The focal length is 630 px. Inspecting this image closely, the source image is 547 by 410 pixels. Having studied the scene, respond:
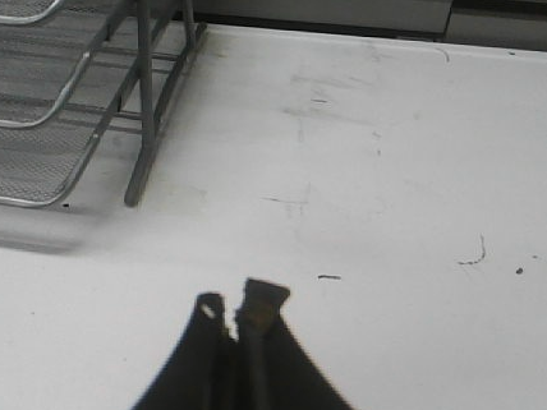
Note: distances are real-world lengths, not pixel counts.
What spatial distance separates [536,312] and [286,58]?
1.113 feet

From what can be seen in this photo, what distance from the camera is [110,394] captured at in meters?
0.356

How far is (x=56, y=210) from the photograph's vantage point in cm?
45.6

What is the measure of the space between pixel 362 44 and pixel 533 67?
0.168 metres

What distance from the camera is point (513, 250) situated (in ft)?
1.508

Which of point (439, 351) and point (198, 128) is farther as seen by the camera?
point (198, 128)

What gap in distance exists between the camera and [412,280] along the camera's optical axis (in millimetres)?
433

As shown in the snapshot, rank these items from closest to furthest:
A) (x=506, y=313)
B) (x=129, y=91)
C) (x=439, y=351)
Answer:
(x=439, y=351) → (x=506, y=313) → (x=129, y=91)

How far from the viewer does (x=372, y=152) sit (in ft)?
1.744

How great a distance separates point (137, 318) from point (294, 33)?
39.2 cm

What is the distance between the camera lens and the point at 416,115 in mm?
574

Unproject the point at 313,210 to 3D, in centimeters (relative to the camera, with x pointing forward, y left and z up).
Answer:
(47.7, -3.0, -0.4)

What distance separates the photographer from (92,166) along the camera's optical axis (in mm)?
494

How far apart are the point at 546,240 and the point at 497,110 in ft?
0.533

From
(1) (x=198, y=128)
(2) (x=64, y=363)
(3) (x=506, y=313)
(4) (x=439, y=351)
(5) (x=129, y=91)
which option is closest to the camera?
(2) (x=64, y=363)

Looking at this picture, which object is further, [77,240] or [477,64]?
[477,64]

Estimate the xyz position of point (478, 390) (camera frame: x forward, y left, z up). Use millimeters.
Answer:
(377, -115, -104)

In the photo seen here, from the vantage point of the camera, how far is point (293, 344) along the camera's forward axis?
0.093 m

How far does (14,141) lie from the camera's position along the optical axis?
49.7 cm

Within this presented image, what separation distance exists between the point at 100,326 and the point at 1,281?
7.7 centimetres

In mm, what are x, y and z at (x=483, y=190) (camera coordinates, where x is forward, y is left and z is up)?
(505, -162, 12)

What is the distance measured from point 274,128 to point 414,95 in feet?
0.474

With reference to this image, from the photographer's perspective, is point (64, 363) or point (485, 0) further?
point (485, 0)
